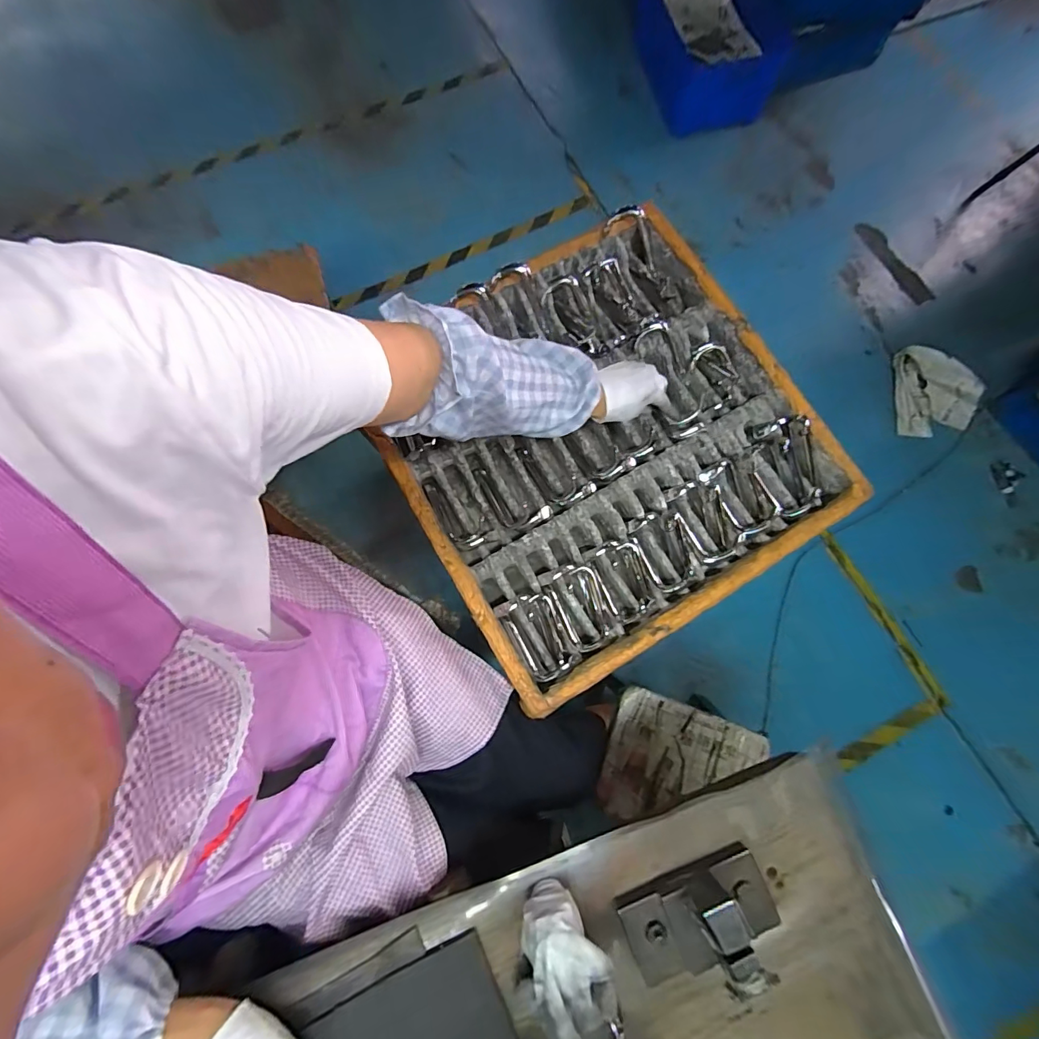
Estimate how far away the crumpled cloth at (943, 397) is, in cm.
139.2
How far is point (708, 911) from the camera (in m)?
0.350
